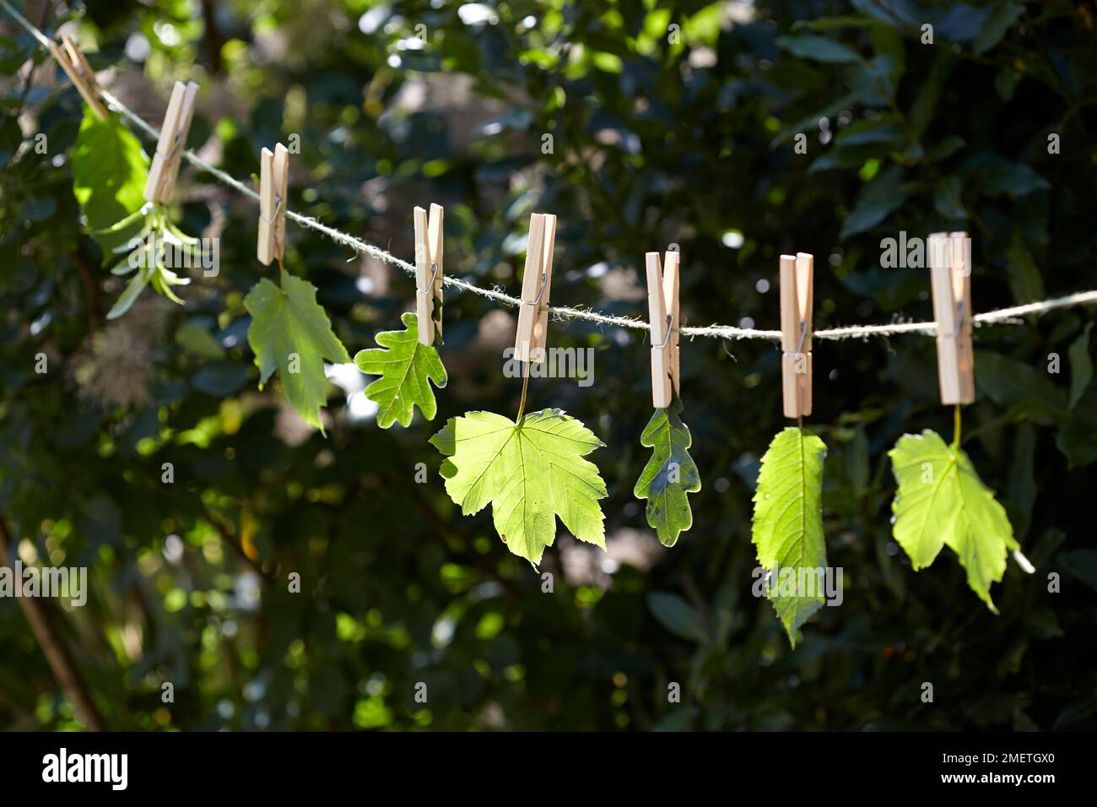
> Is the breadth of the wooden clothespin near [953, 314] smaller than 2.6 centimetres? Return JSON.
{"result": true}
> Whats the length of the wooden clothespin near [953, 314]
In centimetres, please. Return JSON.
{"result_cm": 7.1}
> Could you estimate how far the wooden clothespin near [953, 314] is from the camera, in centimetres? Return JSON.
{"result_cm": 66.1}
